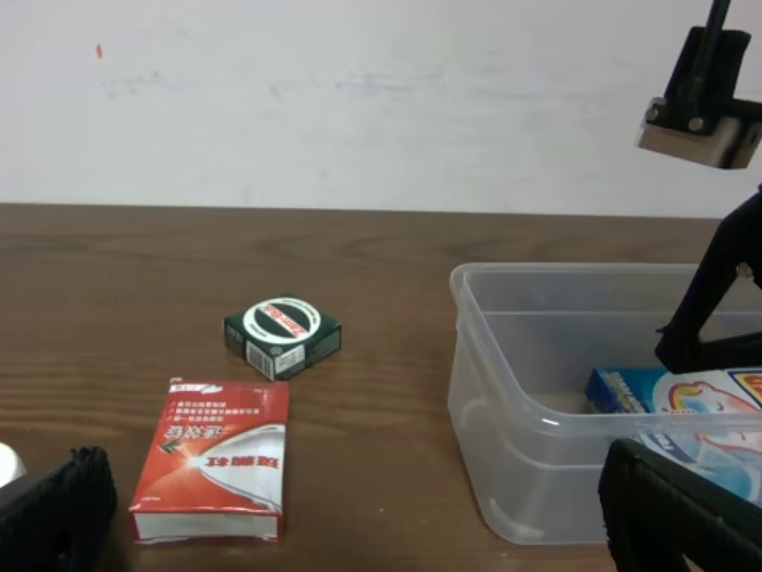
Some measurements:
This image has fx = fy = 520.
**Considering only straight-line distance, is the container seen at (558,320) more than 400 millimeters from the gripper's fingertips? Return a boolean.**
False

**To reach the red box seen at (208,486), which way would the container seen at (558,320) need to slide across the image, right or left?**
left

**If the robot picked up the dark green Zam-Buk box seen at (283,334), would it need to carry it left or right to reach the container seen at (558,320)?**
right

**The dark green Zam-Buk box seen at (283,334) is the target. Does the red box seen at (208,486) need to go farther from the camera or closer to it to reach it? Answer with one word.**
farther

**Approaching the red box seen at (208,486): gripper down or up in the image?**
down

